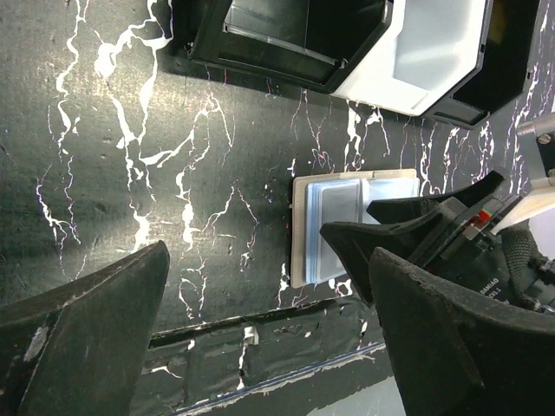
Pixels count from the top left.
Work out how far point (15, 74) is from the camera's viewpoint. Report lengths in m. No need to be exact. 0.18
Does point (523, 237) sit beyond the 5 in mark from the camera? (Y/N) Y
